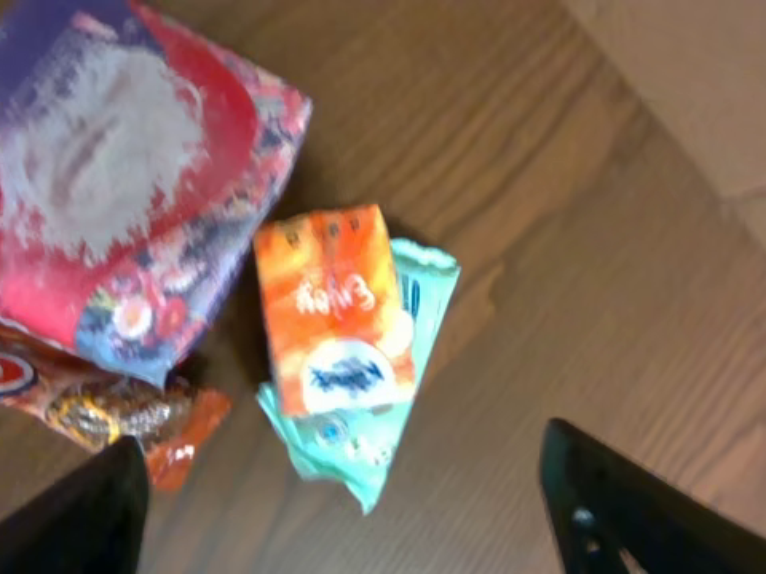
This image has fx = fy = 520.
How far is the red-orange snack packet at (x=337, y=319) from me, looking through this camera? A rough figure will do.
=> About 8 inches.
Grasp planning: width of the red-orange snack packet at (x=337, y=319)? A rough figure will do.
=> About 2 inches.
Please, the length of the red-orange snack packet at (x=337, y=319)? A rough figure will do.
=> About 3 inches.
